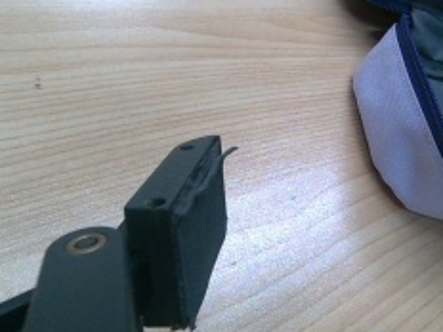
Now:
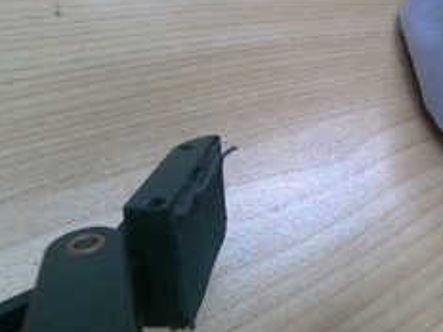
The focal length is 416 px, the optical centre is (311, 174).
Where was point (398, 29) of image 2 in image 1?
[351, 90]
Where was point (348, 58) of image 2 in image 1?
[304, 119]
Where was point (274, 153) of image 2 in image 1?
[233, 211]
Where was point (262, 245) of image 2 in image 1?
[220, 297]
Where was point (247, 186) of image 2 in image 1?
hidden
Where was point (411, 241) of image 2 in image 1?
[357, 289]
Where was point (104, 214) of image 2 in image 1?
hidden
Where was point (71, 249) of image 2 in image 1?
on the gripper
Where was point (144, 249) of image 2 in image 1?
on the gripper
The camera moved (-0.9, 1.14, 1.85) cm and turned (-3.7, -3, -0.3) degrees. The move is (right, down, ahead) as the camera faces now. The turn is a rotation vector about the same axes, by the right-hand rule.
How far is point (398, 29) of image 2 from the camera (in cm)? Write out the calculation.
In image 1: (351, 90)
Lens distortion: small
With the camera's turn undone = (351, 90) rotated by (3.7, 3, 0.3) degrees = (374, 61)
Disparity in y = 61 − 29 = 32 px
Pixels from centre = 61 − 174 = -113 px
Depth = (focal length × move down − pixels from centre × move ahead) ÷ disparity = (416 × 1.14 − (-113) × 1.85) ÷ 32 = (474.24 − (-209.05)) ÷ 32 = 683.29 ÷ 32 = 21.4 cm
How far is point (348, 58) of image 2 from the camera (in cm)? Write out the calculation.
In image 1: (304, 119)
Lens distortion: small
With the camera's turn undone = (304, 119) rotated by (3.7, 3, 0.3) degrees = (326, 91)
Disparity in y = 91 − 58 = 33 px
Pixels from centre = 91 − 174 = -83 px
Depth = (focal length × move down − pixels from centre × move ahead) ÷ disparity = (416 × 1.14 − (-83) × 1.85) ÷ 33 = (474.24 − (-153.55)) ÷ 33 = 627.79 ÷ 33 = 19.0 cm
